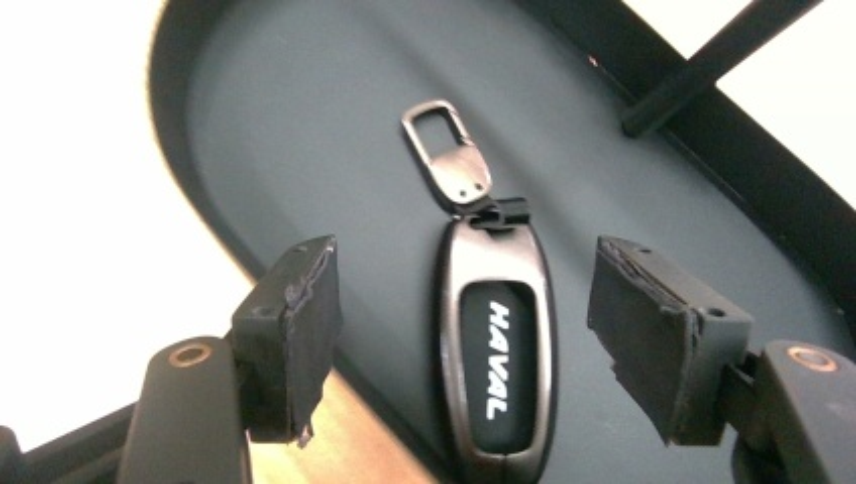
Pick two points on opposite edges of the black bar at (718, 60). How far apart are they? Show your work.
Real size ≈ 1.0 cm
Opposite edges: (705, 44), (726, 71)
Size in pixels = √((726 − 705)² + (71 − 44)²) = 34 px
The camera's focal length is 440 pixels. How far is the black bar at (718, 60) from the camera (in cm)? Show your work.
Distance = focal length × real size / size in pixels = 440 × 1.0 / 34 = 12.9 cm
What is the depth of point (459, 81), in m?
0.178
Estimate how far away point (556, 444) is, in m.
0.152
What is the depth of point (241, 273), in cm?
15.7
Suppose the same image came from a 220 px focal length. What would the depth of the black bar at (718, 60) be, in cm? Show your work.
Distance = focal length × real size / size in pixels = 220 × 1.0 / 34 = 6.5 cm
